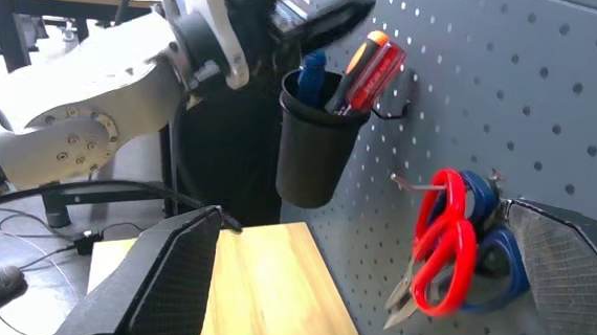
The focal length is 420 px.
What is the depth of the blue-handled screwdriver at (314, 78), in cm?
35.5
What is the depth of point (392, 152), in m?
0.384
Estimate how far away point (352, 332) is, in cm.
47.3
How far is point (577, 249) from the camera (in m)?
0.077
